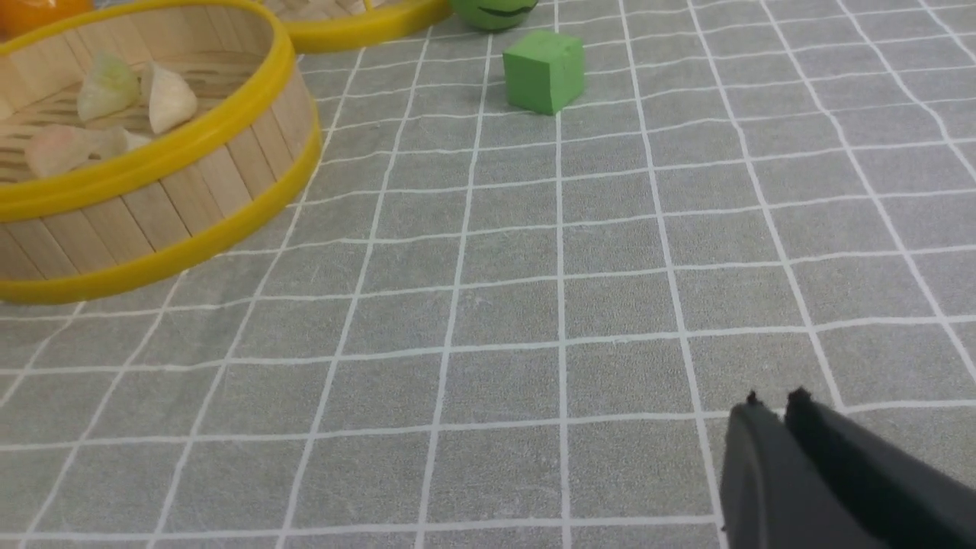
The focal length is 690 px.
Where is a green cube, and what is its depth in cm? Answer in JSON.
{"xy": [544, 59], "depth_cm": 41.3}
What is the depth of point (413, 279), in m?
0.333
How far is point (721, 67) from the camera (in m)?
0.442
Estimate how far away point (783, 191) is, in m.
0.343
